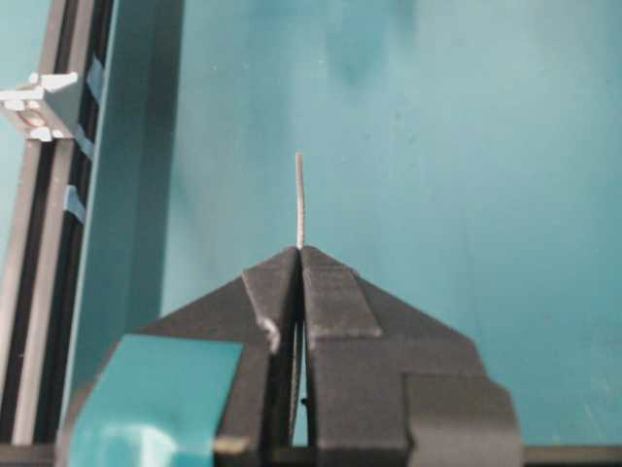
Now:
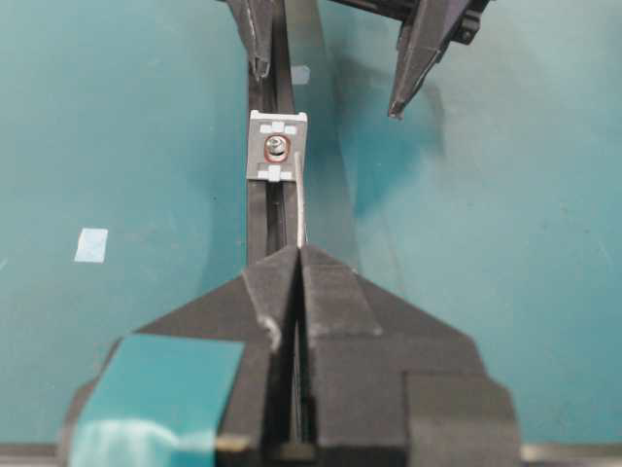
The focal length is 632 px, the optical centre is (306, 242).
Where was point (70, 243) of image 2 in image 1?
out of view
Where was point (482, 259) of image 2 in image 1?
[280, 197]
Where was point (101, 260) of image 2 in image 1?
out of view
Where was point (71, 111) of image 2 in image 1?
out of view
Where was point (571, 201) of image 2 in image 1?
[396, 119]
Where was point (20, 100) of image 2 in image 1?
out of view
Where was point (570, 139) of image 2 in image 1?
[425, 31]
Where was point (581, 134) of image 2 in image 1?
[441, 23]
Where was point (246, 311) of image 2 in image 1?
on the gripper
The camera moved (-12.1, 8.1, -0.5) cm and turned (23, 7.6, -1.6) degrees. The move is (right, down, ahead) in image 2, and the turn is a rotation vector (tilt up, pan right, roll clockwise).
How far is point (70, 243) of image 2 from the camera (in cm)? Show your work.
In image 1: out of view, so can't triangulate
Estimated depth ≈ 25.1 cm
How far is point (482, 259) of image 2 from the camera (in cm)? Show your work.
In image 1: (280, 197)
Lens distortion: small
With the camera's turn undone = (280, 197) rotated by (-23, -7.6, 1.6) degrees = (188, 458)
Disparity in x = 188 - 482 = -294 px
Pixels from centre = 188 - 306 = -118 px
Depth = (focal length · move right - pixels from centre · move ahead) / disparity = (632 · (-12.1) - (-118) · (-0.5)) / (-294) = (-7647.2 - 59) / (-294) = -7706.2 / (-294) = 26.2 cm
